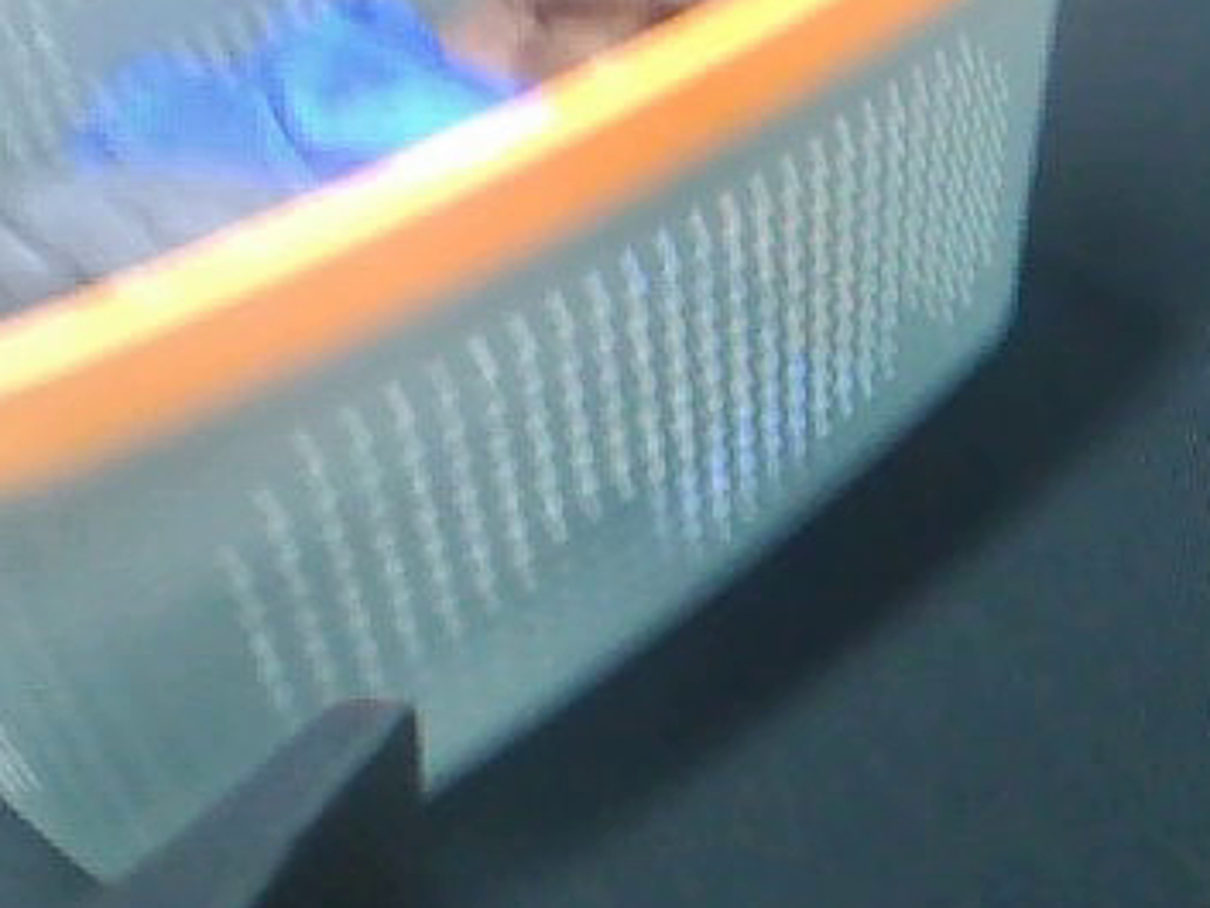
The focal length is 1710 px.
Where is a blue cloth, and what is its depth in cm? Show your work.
Pixel: (347, 83)
Endpoints: (106, 163), (439, 46)
Apparent size = √((439 - 106)² + (163 - 46)²) = 353 px
Real size ≈ 11.3 cm
Depth = focal length · real size / apparent size = 1710 · 11.3 / 353 = 54.7 cm
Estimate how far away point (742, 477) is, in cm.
44.7
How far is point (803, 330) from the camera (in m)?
0.44
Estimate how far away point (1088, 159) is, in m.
0.60
